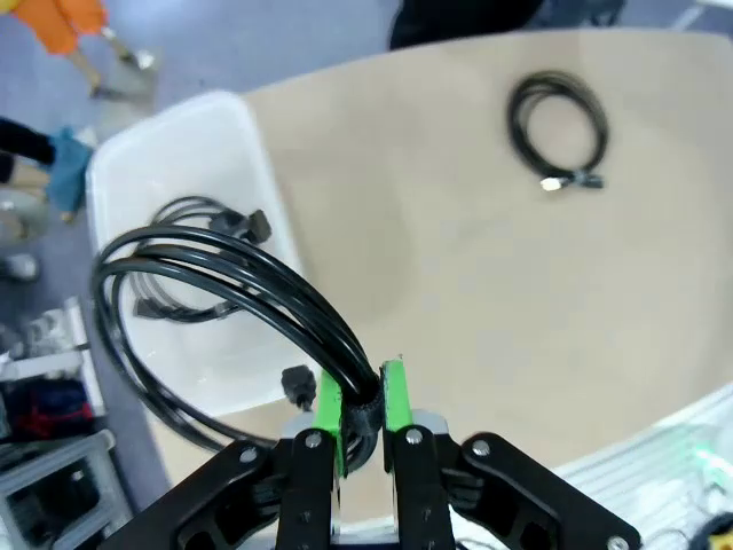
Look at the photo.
Is it the case that the surface at [34, 394] is closer to the camera than the surface at [707, 337]?

nope

Is it the case that the surface at [258, 393] is closer to the camera than the surface at [630, 193]?

yep

Is it the case that the surface at [509, 116] is closer to the camera than the surface at [107, 72]?

yep

From the camera, how far is the surface at [339, 261]? Tell me briefly.

Looks like 50.4cm.

Say how far the surface at [630, 193] is from the surface at [707, 337]. Tell me briefly.

The distance is about 25.8cm.

